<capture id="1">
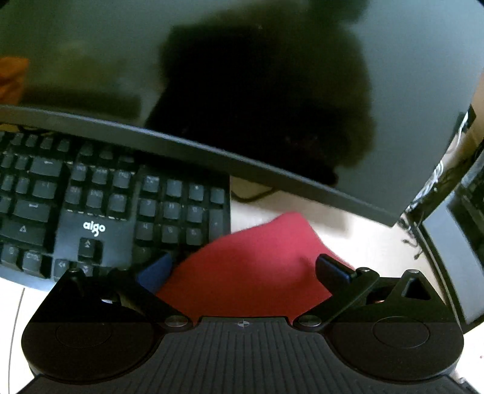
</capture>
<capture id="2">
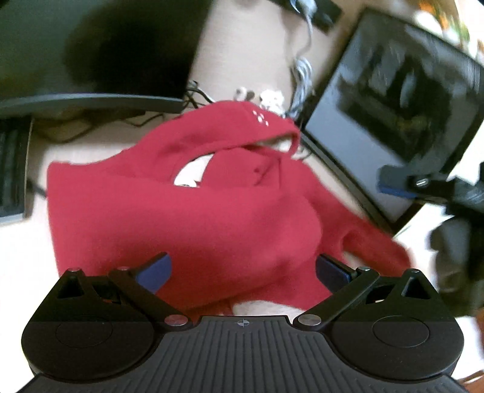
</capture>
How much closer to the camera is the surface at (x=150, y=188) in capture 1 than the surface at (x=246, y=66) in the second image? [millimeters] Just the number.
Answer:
208
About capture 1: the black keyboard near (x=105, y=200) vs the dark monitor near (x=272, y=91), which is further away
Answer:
black keyboard
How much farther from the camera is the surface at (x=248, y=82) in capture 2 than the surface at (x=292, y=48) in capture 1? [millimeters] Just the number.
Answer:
316
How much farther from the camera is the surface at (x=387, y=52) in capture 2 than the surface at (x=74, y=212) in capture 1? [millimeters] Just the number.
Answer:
153
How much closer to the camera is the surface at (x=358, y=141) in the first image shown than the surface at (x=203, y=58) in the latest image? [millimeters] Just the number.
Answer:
170
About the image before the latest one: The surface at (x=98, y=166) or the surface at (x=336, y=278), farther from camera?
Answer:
surface at (x=98, y=166)
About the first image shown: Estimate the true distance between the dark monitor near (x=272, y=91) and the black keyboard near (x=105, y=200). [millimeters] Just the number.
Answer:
171
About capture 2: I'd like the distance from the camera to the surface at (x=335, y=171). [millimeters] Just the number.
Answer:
477
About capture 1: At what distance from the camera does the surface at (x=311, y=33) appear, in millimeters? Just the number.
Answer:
125
